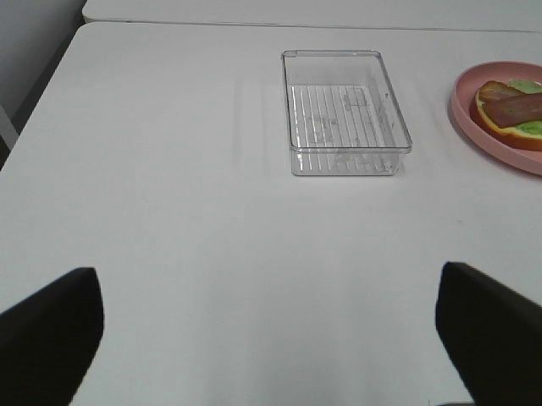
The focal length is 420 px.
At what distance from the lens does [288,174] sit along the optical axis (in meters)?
0.48

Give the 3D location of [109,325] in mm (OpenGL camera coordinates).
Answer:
(-137, -121, -361)

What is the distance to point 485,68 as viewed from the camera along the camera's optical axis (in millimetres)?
589

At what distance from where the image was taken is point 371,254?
1.361 ft

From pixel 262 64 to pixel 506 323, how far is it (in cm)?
58.0

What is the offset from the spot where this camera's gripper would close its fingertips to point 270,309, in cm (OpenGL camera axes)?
(0.1, -8.0, -25.2)

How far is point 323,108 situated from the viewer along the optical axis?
0.57 m

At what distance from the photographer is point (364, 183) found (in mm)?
478

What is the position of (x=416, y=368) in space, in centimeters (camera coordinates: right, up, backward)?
(12.0, -15.0, -34.4)

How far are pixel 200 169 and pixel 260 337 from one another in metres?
0.21

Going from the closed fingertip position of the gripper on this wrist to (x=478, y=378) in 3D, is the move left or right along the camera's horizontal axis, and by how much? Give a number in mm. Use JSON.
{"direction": "right", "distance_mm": 51}

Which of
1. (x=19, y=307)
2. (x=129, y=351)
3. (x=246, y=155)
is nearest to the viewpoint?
(x=19, y=307)

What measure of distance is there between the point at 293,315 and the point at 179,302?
0.10 metres

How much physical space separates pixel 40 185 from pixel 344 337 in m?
0.35

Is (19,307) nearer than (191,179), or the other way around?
(19,307)

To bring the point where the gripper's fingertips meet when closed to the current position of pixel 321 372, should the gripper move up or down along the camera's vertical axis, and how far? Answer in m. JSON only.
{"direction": "down", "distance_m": 0.120}

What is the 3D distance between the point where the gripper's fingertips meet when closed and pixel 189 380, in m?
0.25

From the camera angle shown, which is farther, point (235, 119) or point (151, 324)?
point (235, 119)

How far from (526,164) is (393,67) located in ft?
0.79

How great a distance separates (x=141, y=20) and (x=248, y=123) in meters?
0.32

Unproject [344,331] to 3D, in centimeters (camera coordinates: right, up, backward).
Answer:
(6.5, -12.7, -36.2)

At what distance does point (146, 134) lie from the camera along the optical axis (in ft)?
1.71

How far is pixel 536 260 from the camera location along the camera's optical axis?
41.5 cm

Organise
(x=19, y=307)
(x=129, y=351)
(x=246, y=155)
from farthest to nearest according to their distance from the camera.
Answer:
(x=246, y=155) → (x=129, y=351) → (x=19, y=307)

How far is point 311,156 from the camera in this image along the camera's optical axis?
468 millimetres

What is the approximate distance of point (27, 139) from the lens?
0.51 meters

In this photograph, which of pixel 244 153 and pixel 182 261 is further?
pixel 244 153
